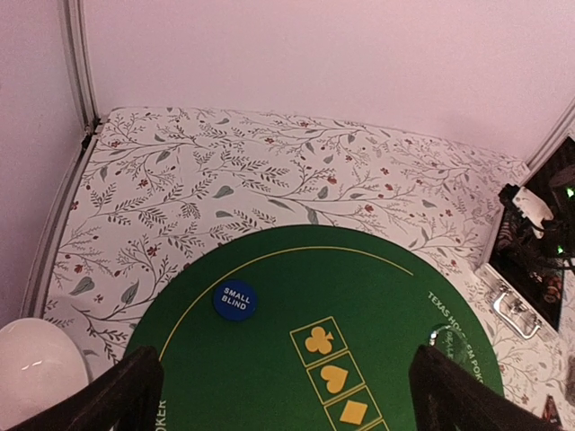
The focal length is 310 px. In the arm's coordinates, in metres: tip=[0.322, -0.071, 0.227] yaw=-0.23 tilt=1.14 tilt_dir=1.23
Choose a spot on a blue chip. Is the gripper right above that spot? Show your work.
Blue chip: at (234, 295)
Where the gripper would land: (237, 402)
Gap right in the picture: about -0.010 m
Gap up in the picture: about 0.117 m
Picture right, in the arm's axes = (cos(yaw), sin(yaw)) = (cos(-0.23), sin(-0.23)) = (0.974, -0.228)
Picture up, in the arm's axes = (-sin(yaw), cos(yaw)) = (0.228, 0.974)
Move = gap right * picture right + gap up * picture up = -0.010 * (0.974, -0.228) + 0.117 * (0.228, 0.974) = (0.017, 0.116) m
New position = tip + move = (0.322, -0.071) + (0.017, 0.116) = (0.339, 0.045) m
Length of the move = sqrt(0.017^2 + 0.116^2) = 0.117 m
Lined up (within 0.02 m)? 0.117 >= 0.02, so no
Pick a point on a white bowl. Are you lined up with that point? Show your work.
White bowl: at (42, 367)
Where the gripper would land: (237, 402)
Gap right in the picture: about -0.200 m
Gap up in the picture: about -0.006 m (as if seen from straight overhead; perspective puts the point's pixel above the landing spot)
Picture right, in the arm's axes = (cos(yaw), sin(yaw)) = (cos(-0.23), sin(-0.23)) = (0.974, -0.228)
Picture up, in the arm's axes = (-sin(yaw), cos(yaw)) = (0.228, 0.974)
Move = gap right * picture right + gap up * picture up = -0.200 * (0.974, -0.228) + (-0.006) * (0.228, 0.974) = (-0.196, 0.040) m
New position = tip + move = (0.322, -0.071) + (-0.196, 0.040) = (0.126, -0.031) m
Length of the move = sqrt((-0.196)^2 + 0.040^2) = 0.200 m
Lined up (within 0.02 m)? 0.200 >= 0.02, so no
